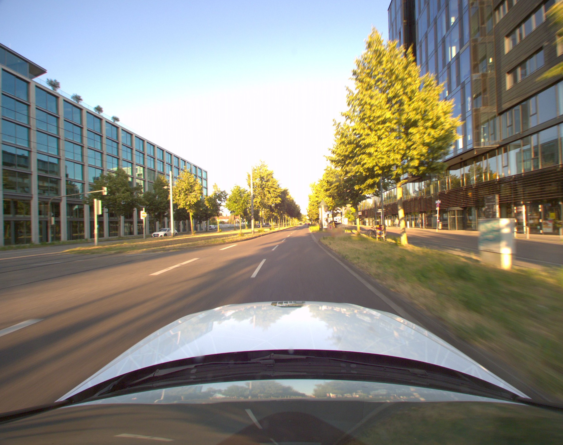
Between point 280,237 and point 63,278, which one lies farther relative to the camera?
point 280,237

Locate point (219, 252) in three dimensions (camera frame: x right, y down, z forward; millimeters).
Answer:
(-3451, 1638, 11058)

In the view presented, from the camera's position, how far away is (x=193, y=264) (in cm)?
793

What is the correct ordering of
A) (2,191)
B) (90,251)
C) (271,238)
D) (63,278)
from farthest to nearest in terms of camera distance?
(2,191) > (271,238) > (90,251) > (63,278)

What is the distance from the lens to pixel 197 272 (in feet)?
21.7

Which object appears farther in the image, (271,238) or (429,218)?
(429,218)

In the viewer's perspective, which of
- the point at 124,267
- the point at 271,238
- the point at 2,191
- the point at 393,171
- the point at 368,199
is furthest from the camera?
the point at 2,191

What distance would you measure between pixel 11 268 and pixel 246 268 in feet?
29.5

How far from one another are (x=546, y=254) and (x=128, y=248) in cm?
2181

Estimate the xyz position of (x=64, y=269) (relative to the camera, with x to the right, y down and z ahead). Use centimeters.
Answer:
(-785, 169, 749)

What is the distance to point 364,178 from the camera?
1215cm

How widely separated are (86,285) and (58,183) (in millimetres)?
46204

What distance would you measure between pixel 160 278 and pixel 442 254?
32.5 feet

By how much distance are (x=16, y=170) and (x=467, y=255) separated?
5172cm

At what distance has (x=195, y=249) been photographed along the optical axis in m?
12.5

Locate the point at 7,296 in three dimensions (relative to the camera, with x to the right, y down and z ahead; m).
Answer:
(-6.13, 1.63, 4.65)

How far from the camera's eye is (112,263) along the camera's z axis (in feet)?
27.2

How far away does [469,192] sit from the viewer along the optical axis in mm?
23295

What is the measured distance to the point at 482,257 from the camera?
6587mm

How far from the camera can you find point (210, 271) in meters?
6.77

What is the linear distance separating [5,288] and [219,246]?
9.59m

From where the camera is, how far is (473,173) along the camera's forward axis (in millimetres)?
23246

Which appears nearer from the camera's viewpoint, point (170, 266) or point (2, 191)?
point (170, 266)
